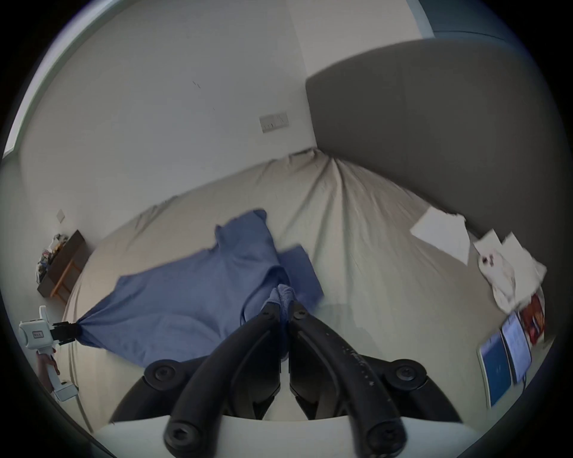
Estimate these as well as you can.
**Question:** Which would the camera see as farther away: the point at (355, 171) or the point at (253, 274)?
**Answer:** For the point at (355, 171) versus the point at (253, 274), the deeper object is the point at (355, 171).

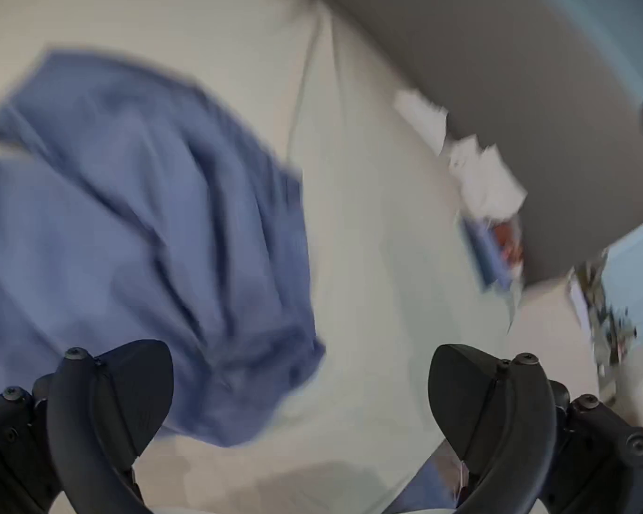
**Question:** Which would the camera see as farther away: the point at (267, 18) or the point at (528, 221)?
**Answer:** For the point at (267, 18) versus the point at (528, 221), the deeper object is the point at (528, 221).

